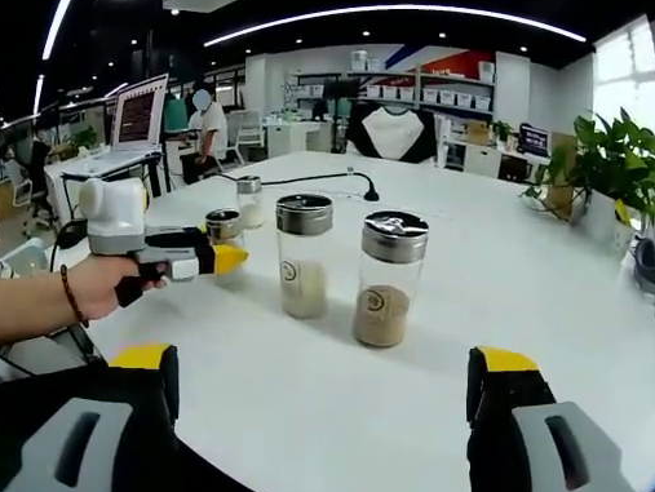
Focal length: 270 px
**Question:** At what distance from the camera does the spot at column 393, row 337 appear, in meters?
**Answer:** 0.243 m.

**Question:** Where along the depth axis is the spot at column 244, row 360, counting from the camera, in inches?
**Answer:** 9.0 in.

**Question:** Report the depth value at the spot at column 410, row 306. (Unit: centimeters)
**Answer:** 23.6 cm.

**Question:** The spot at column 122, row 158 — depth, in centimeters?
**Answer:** 61.3 cm.

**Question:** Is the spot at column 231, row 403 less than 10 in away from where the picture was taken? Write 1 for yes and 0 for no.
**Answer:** 1

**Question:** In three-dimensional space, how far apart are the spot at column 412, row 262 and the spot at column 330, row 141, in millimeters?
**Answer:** 4372 mm.

